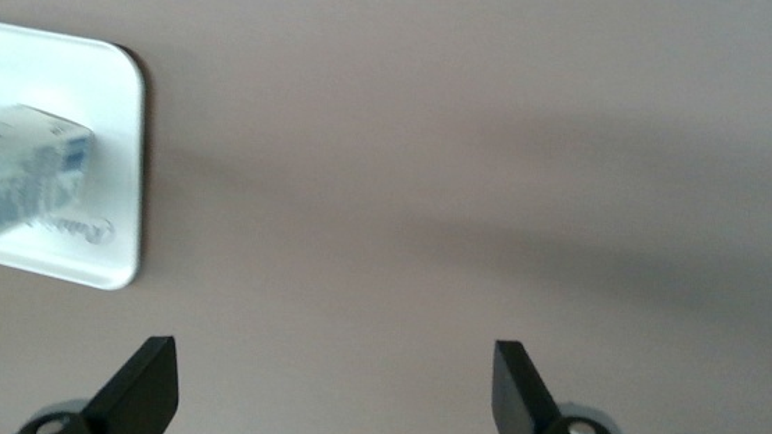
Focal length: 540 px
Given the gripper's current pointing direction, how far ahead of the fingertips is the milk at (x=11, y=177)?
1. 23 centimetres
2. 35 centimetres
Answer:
1. 23 centimetres
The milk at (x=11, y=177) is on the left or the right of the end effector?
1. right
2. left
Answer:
2. left
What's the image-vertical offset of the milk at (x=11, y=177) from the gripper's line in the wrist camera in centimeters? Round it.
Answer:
2 centimetres up
